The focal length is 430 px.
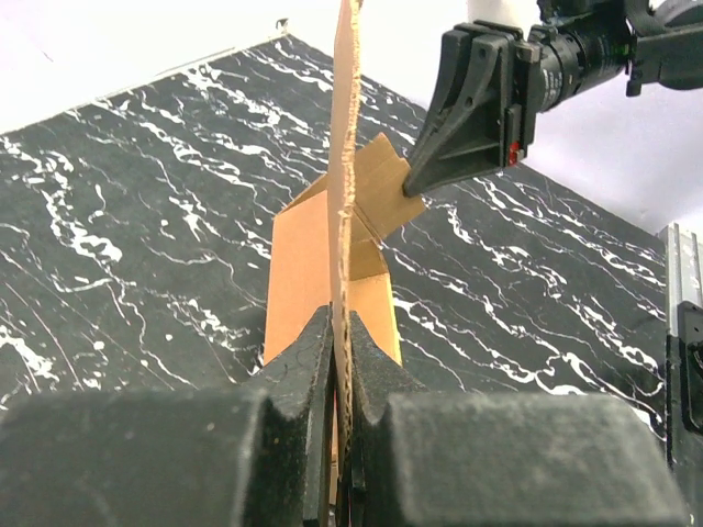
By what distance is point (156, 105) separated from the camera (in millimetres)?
523

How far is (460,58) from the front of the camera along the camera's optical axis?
0.309 metres

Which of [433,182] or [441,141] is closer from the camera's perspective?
[441,141]

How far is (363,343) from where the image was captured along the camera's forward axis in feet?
0.357

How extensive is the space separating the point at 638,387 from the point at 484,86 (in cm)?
35.1

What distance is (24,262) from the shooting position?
344 millimetres

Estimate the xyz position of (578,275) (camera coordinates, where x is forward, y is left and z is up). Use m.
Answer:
(0.530, -0.291, -0.011)

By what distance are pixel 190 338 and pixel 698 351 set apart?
0.533 m

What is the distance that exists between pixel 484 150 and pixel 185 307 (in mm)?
271

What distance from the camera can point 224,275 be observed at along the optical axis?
15.31 inches

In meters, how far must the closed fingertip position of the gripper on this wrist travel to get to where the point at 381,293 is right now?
0.202

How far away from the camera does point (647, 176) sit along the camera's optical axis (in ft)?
2.158

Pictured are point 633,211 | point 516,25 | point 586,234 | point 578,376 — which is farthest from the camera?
point 633,211

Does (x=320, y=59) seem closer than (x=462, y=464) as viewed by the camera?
No

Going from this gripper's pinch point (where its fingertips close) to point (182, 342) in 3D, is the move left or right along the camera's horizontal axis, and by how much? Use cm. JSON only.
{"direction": "left", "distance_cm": 12.4}

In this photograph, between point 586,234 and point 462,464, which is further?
point 586,234

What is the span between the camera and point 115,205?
0.406 meters

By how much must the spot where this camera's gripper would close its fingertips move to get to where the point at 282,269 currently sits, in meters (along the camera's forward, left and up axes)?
(0.135, 0.038, 0.017)

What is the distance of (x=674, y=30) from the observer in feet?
1.007

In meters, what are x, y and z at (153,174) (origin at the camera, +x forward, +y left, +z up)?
(0.447, 0.198, 0.096)

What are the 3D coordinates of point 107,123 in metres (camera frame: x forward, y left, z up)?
(0.479, 0.266, 0.161)

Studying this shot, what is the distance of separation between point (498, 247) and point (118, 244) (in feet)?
1.355

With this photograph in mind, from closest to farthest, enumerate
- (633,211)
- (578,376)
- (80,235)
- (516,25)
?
(516,25)
(80,235)
(578,376)
(633,211)

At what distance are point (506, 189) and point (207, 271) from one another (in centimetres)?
43.9

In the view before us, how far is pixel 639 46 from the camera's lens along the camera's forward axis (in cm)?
31.2

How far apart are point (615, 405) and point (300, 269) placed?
24.2cm

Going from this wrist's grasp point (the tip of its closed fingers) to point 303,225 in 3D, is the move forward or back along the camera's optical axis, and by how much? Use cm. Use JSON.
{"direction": "forward", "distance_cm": 14.0}
